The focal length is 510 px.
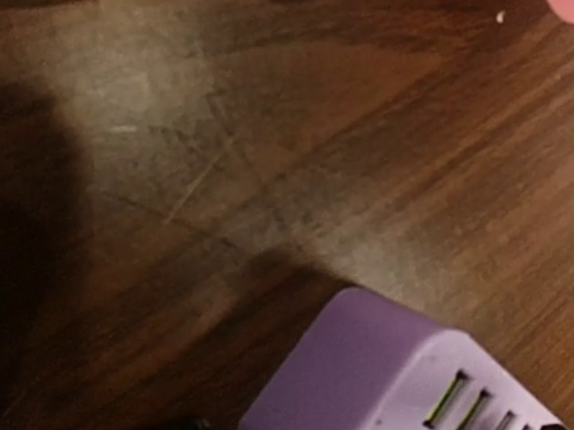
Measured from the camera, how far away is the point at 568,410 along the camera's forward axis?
0.530 feet

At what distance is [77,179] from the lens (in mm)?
86

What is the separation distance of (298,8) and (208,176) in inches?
1.51

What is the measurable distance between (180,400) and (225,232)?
35 mm

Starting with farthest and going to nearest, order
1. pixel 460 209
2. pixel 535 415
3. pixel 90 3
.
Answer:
pixel 460 209, pixel 535 415, pixel 90 3

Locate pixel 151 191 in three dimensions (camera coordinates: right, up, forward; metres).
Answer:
(-0.025, 0.004, 0.092)

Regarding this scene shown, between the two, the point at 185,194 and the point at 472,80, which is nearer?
the point at 185,194

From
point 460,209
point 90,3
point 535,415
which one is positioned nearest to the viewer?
point 90,3

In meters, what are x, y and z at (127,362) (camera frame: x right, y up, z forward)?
(-0.031, -0.028, 0.093)

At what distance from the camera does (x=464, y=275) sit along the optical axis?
127 mm

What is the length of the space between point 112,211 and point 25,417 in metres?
0.043

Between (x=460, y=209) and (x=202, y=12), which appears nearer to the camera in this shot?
(x=202, y=12)

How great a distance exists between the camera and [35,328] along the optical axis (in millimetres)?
85

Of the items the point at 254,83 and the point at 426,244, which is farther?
the point at 426,244

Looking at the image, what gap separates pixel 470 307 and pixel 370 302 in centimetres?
4.2

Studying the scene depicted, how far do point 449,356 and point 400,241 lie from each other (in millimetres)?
36

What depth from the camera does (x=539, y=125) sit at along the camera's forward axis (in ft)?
0.439

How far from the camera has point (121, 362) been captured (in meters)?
0.093

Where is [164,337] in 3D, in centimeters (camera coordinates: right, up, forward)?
(-2.4, -2.4, 9.6)

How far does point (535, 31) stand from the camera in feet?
0.424

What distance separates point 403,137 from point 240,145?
0.128ft

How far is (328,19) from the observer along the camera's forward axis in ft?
0.334

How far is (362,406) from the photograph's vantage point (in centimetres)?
8.4
